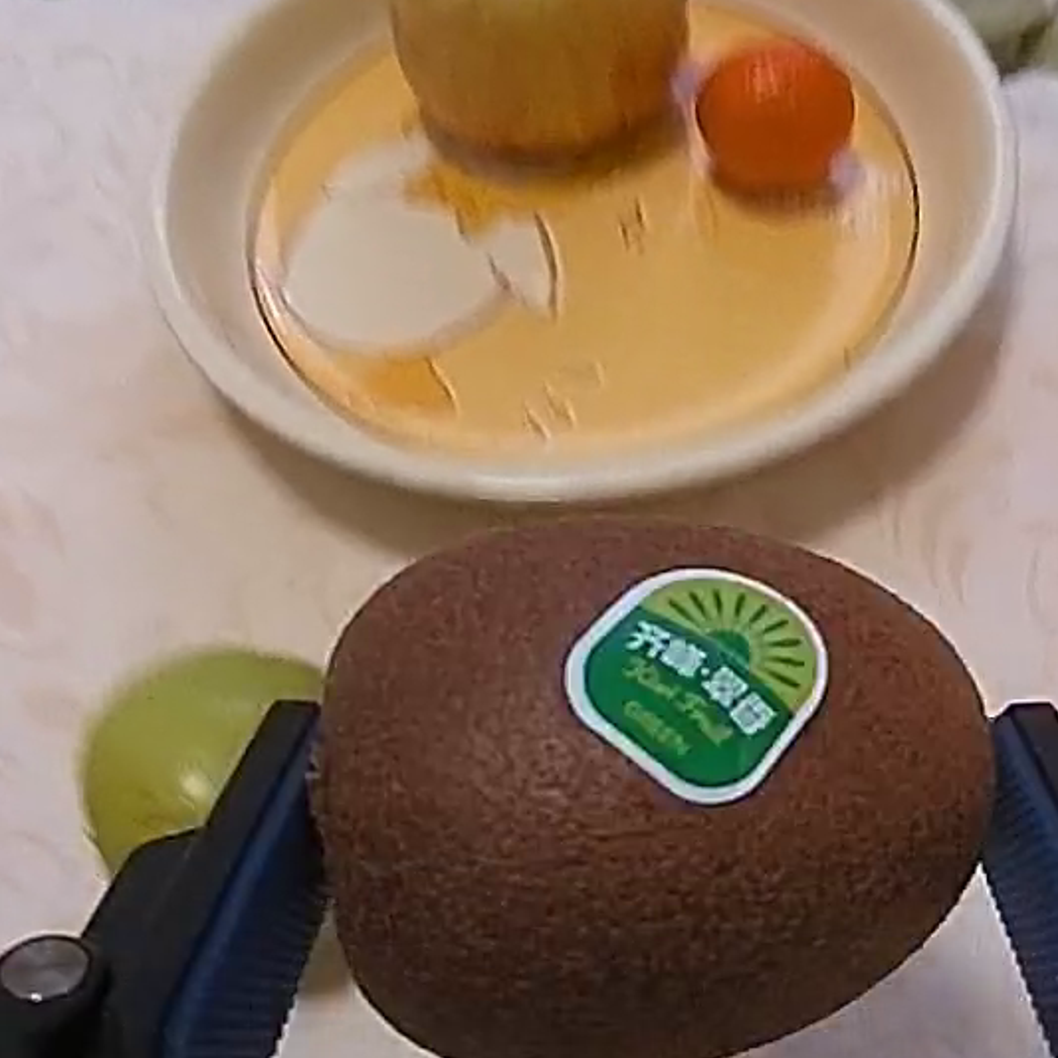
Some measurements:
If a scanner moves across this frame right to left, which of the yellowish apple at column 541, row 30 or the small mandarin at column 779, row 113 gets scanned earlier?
The small mandarin.
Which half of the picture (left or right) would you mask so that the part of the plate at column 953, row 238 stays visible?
Left.
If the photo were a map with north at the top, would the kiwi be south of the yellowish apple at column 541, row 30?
Yes.
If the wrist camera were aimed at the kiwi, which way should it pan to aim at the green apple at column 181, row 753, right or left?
Left.
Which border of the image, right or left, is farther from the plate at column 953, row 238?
Left.
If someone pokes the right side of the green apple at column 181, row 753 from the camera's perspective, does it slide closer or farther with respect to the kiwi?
Farther.
